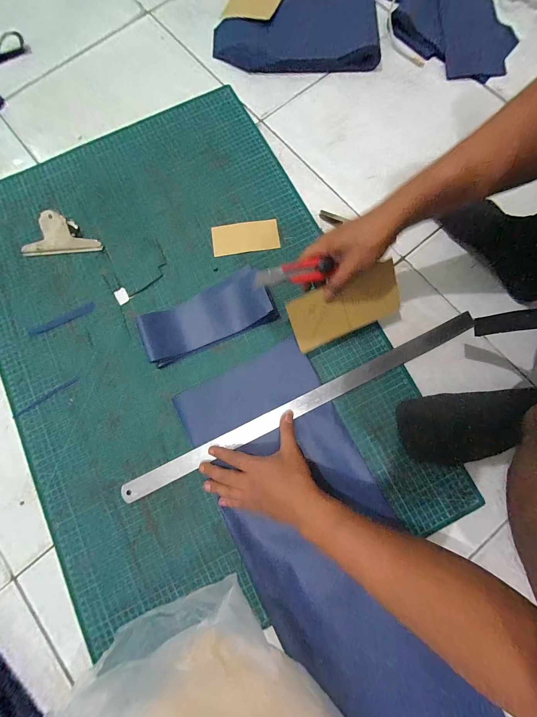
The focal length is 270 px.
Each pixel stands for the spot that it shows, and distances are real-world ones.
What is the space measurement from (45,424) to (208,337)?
29.6 cm

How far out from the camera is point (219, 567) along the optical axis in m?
0.39

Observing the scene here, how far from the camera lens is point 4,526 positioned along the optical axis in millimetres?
413

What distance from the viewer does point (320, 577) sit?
382 mm

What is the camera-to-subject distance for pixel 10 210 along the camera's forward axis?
50.6cm

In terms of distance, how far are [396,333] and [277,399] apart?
0.23m

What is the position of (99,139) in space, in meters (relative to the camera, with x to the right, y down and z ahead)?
(-0.335, -0.431, 0.533)

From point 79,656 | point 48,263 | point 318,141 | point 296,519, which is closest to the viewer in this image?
point 296,519

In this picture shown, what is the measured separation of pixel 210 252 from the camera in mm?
489

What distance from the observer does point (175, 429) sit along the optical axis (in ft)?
1.40

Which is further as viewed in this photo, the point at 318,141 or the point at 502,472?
the point at 318,141

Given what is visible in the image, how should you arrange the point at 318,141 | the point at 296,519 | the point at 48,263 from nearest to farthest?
1. the point at 296,519
2. the point at 48,263
3. the point at 318,141

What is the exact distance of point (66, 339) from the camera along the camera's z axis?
0.46 meters

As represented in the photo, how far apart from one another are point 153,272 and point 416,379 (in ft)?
1.58

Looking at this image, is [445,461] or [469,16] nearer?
[445,461]

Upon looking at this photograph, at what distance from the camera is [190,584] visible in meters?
0.39

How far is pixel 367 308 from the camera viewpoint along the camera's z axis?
1.349ft

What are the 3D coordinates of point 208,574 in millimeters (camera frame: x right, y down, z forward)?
(-87, 311, 390)

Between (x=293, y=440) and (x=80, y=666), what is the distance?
42.1 centimetres

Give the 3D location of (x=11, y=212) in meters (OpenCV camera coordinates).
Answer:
(-0.481, -0.273, 0.504)

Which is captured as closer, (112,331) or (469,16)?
(112,331)

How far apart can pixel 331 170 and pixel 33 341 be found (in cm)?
62.0

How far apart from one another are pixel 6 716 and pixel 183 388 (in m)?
0.47
